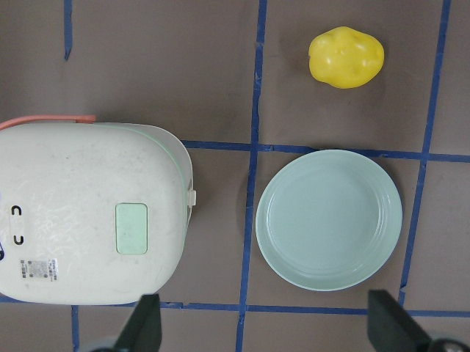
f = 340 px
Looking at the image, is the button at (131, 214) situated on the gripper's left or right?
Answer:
left
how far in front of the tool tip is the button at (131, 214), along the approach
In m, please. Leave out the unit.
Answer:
0.12
